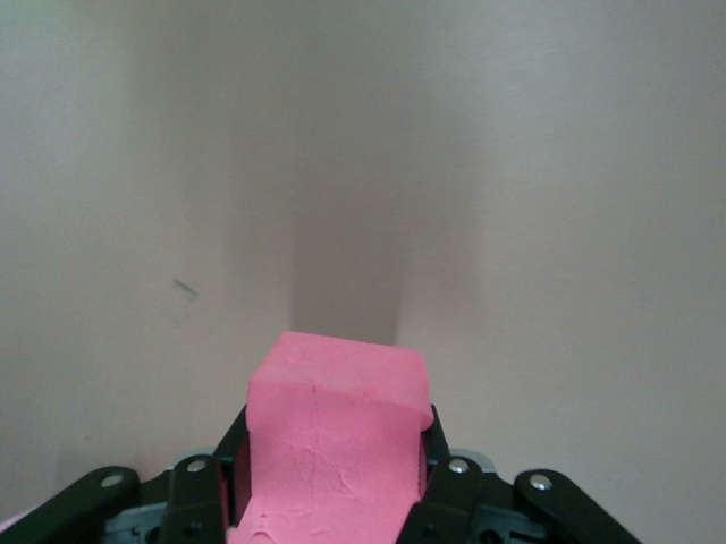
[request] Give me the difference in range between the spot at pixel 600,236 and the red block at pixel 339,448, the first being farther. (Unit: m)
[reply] 0.098 m.
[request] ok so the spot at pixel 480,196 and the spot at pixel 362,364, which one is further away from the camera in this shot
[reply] The spot at pixel 480,196.
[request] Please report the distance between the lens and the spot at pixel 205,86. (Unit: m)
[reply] 0.281 m.
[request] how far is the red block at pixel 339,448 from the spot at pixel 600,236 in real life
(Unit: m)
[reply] 0.182 m.
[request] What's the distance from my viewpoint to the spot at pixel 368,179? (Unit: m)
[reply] 0.259 m.
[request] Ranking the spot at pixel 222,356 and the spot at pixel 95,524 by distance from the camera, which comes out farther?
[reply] The spot at pixel 222,356.
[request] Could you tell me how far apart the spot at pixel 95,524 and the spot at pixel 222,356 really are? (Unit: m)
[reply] 0.175 m.
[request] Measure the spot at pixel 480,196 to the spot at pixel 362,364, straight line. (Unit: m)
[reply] 0.135 m.
